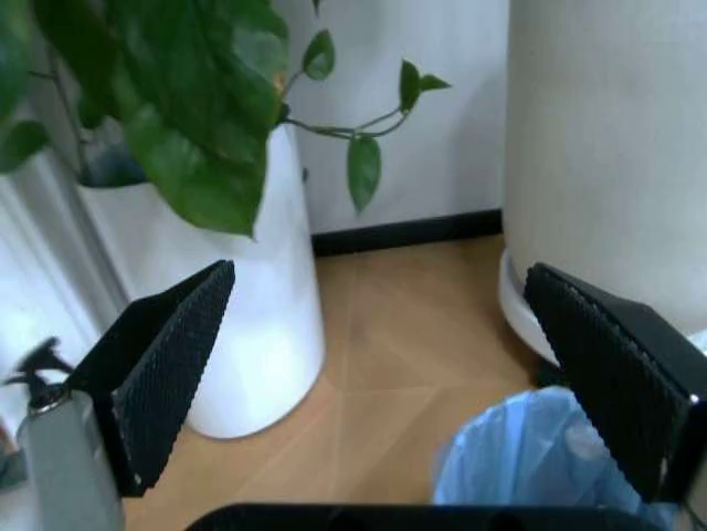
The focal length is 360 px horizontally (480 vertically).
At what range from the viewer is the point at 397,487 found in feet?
1.948

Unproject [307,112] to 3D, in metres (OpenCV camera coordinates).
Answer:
(-0.112, -0.319, 0.977)

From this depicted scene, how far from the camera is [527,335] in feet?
2.181

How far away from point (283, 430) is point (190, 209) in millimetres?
408

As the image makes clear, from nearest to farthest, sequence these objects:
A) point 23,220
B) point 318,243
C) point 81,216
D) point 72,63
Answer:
1. point 72,63
2. point 23,220
3. point 81,216
4. point 318,243

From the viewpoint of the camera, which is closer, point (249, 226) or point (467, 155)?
point (249, 226)

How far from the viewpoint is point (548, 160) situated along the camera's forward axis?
53.0cm

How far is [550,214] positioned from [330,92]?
61.1cm

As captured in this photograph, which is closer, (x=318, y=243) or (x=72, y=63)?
(x=72, y=63)

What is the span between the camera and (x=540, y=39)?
0.490 m

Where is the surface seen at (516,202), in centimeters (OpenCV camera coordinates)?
(29.4, -8.5, 62.3)

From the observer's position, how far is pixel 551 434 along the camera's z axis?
0.370 metres

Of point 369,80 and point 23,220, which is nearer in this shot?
point 23,220

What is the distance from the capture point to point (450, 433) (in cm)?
64.4

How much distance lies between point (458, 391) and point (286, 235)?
1.322 ft

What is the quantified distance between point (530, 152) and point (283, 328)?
0.475 metres

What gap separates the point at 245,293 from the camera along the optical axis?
59.4 centimetres

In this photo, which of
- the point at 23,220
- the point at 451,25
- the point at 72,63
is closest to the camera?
the point at 72,63

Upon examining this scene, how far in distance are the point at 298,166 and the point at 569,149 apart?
1.433 ft

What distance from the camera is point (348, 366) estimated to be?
0.797 m

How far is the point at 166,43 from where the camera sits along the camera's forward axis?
1.243 ft

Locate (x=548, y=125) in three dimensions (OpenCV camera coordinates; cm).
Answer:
(29.0, -15.5, 51.4)

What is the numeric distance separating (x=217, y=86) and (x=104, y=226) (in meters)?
0.319
